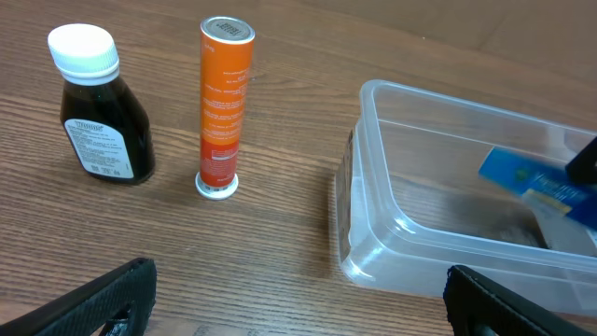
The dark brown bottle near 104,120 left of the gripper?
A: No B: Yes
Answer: B
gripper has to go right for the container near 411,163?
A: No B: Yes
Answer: B
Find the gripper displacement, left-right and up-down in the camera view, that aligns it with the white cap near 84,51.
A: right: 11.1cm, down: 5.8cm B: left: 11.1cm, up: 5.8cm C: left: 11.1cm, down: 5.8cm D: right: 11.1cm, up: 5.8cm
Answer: B
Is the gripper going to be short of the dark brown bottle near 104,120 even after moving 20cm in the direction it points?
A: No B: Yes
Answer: A
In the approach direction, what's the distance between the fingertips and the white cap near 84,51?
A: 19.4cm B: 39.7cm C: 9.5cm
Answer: C
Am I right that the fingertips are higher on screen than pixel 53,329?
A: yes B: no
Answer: A
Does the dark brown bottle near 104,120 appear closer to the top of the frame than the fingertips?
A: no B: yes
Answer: B
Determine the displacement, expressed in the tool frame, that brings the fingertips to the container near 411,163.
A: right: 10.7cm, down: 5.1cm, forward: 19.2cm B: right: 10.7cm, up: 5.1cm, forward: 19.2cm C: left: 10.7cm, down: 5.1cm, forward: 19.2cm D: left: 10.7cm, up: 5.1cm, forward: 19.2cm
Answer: A
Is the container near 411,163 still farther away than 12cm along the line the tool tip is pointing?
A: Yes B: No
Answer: A
